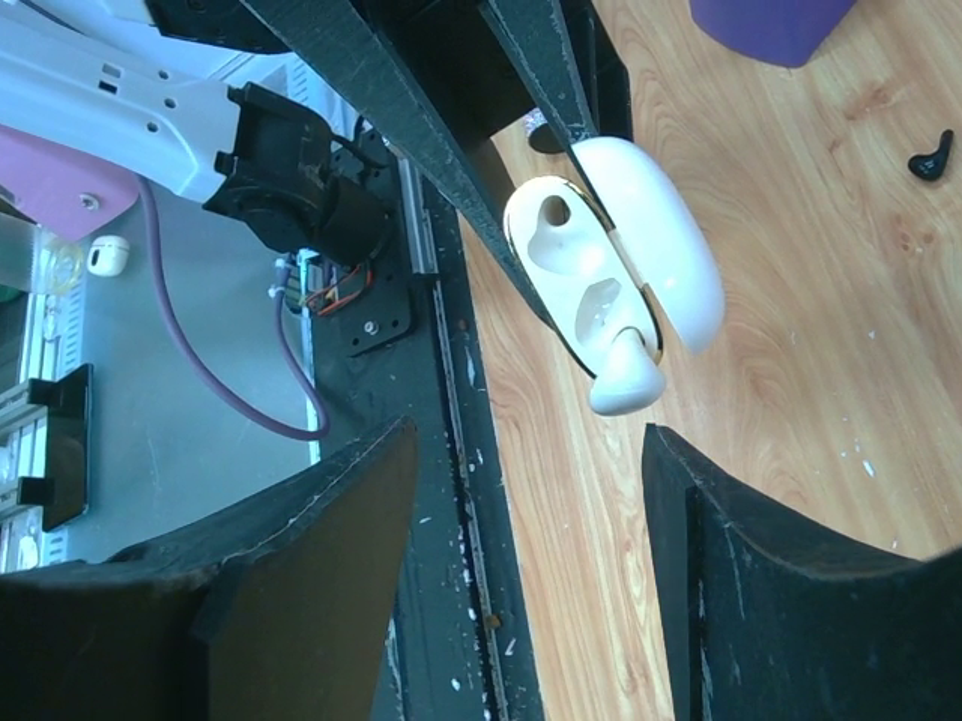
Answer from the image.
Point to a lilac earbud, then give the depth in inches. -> not found
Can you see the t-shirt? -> nope
